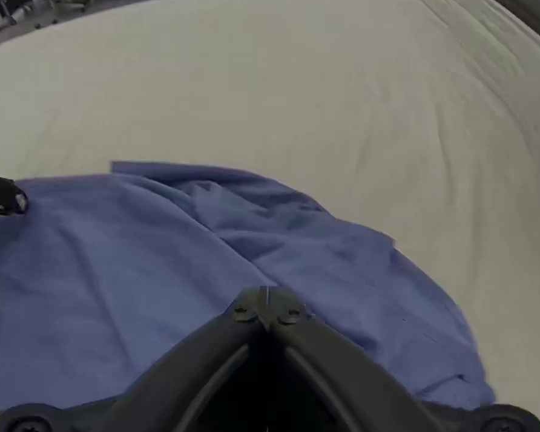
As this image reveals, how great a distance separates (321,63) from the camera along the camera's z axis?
56.1 centimetres

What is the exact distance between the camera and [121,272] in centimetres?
34.8

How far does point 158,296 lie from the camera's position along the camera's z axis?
1.075 ft

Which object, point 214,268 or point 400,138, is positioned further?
point 400,138

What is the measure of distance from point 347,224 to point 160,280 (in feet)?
0.646

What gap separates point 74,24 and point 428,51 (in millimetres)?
1217

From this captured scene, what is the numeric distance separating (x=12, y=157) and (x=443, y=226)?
0.685 m

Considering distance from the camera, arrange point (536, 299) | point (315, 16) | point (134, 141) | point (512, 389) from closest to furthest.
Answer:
point (512, 389)
point (536, 299)
point (134, 141)
point (315, 16)

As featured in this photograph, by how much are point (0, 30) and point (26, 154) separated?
17.862 ft

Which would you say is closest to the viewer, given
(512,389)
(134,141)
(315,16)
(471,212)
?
(512,389)

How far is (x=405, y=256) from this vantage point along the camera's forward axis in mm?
316

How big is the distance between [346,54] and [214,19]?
1.351ft

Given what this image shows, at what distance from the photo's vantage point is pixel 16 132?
56.5cm

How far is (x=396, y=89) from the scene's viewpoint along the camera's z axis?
48.7 cm

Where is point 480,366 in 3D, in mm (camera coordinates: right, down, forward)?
(178, 137, 248)

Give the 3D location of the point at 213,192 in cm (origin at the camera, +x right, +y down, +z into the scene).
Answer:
(-6.5, -2.6, 39.0)

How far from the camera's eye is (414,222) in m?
0.344

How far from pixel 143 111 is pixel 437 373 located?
0.548 metres

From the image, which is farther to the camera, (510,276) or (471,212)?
(471,212)

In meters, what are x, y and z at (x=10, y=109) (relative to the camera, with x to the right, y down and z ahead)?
(-0.619, -0.222, 0.638)

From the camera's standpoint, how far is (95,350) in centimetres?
29.3

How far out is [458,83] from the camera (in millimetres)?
481
